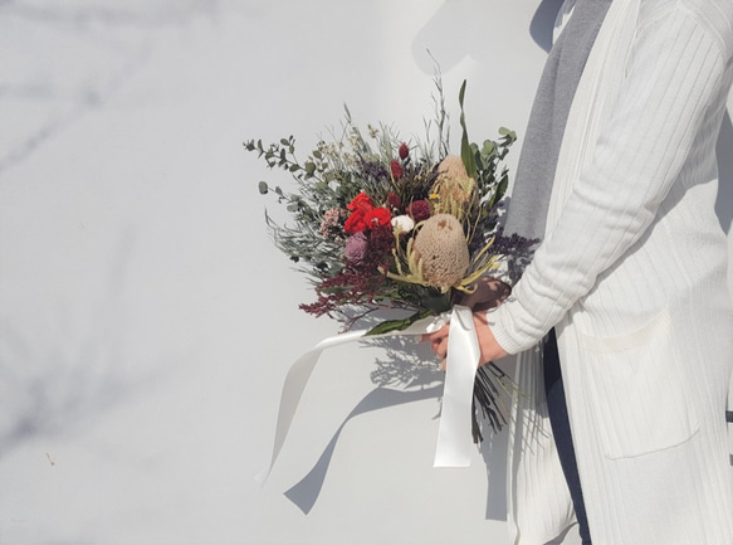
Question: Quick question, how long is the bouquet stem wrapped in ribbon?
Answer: 0.53m.

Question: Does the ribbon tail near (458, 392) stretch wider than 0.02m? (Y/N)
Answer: Y.

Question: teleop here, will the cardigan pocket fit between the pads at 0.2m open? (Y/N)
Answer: Y.

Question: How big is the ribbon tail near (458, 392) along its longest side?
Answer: 0.22m.

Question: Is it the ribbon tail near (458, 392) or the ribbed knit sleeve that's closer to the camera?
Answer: The ribbed knit sleeve.

